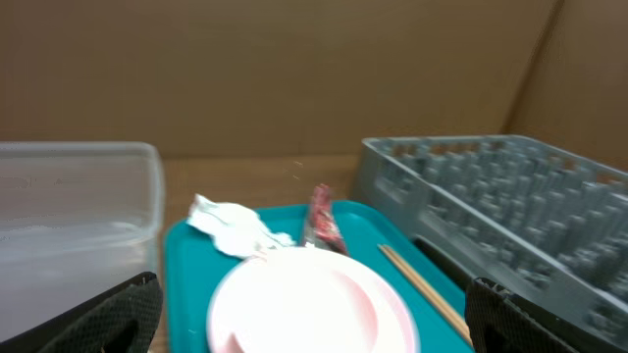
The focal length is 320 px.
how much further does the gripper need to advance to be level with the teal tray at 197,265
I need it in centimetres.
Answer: about 20.2 cm
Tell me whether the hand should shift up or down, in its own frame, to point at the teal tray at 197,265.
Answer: down
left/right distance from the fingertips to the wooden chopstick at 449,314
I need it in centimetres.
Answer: 14.6 cm right
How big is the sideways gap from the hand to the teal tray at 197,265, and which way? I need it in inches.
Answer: 5.1 in left
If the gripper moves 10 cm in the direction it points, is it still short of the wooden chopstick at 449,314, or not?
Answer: yes
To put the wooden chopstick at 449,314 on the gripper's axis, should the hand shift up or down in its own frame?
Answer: down
